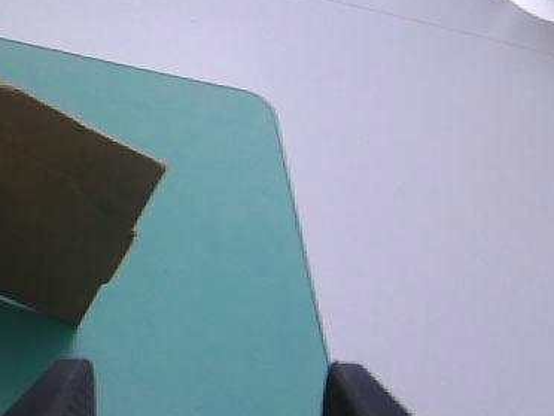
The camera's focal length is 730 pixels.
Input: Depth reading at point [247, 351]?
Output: Roughly 0.528 m
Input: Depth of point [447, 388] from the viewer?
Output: Roughly 0.571 m
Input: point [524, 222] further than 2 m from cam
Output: No
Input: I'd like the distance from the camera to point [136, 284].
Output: Roughly 0.527 m
